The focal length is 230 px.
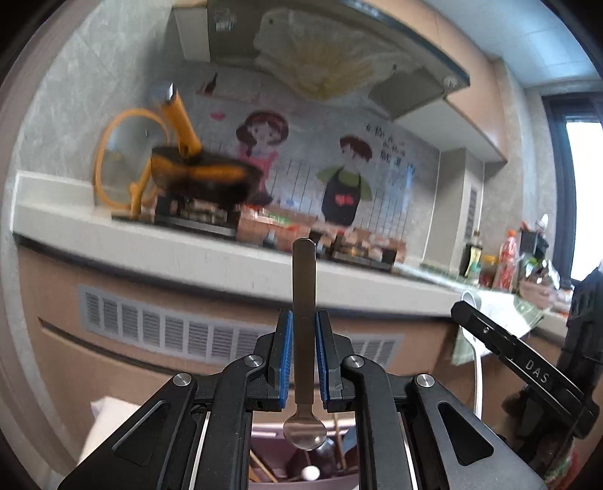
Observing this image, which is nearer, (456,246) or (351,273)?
(351,273)

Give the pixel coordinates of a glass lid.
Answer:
(124, 166)

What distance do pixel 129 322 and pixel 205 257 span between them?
173mm

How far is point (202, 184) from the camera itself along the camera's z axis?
1.410 feet

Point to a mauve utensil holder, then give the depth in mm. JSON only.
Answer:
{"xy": [271, 445], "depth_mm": 233}

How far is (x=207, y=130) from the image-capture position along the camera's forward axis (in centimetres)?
74.1

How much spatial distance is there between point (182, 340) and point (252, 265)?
0.162m

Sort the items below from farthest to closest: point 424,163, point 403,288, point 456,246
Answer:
point 424,163 > point 456,246 > point 403,288

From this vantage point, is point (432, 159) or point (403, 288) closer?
point (403, 288)

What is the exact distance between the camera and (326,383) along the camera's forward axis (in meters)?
0.070

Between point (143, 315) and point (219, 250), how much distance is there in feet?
0.530

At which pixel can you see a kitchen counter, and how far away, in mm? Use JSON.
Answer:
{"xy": [225, 260], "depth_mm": 273}

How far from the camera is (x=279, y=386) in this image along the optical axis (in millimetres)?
68

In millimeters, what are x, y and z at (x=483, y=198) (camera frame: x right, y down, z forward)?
(963, -297, 929)

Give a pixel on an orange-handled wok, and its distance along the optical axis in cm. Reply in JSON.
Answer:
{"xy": [203, 173], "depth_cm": 41.1}

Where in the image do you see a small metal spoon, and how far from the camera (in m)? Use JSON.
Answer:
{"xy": [305, 302], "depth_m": 0.105}

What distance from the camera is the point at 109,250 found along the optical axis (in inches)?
8.84

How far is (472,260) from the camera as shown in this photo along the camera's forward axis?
85.7cm

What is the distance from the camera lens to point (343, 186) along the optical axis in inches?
36.44

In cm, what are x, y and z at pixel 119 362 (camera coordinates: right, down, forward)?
(-31.3, 18.3, 27.1)

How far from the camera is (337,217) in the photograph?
0.940 meters

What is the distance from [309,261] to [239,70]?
40.40 inches
